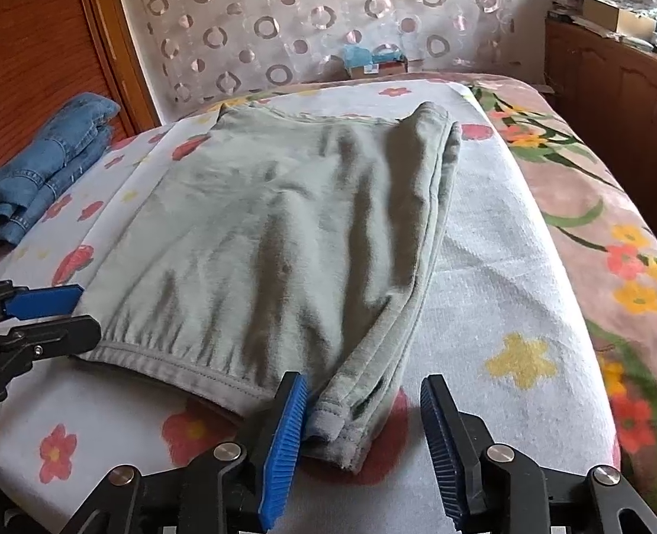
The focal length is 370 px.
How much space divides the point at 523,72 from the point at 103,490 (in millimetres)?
2354

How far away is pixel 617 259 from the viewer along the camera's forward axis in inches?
18.02

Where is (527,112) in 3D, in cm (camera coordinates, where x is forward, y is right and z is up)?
(100.7, 62.0, 51.1)

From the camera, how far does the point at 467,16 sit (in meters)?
1.587

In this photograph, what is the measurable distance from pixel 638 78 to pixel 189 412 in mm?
1619

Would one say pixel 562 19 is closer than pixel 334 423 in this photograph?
No

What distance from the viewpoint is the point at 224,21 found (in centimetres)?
176.4

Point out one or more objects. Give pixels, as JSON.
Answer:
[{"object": "wooden panel", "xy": [12, 37]}]

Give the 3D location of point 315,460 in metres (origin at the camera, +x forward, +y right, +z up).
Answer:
(0.112, -0.006, -0.063)

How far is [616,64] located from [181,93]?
238.2 centimetres

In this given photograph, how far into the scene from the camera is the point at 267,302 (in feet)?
0.502

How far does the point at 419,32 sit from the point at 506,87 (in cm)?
77.8

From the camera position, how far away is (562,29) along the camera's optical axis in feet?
4.353

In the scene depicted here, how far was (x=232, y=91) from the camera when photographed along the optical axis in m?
2.086

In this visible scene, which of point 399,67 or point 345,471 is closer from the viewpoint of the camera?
point 345,471

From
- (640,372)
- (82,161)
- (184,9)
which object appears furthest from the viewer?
(184,9)

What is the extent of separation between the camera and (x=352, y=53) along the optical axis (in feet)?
5.999

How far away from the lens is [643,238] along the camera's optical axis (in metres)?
0.477
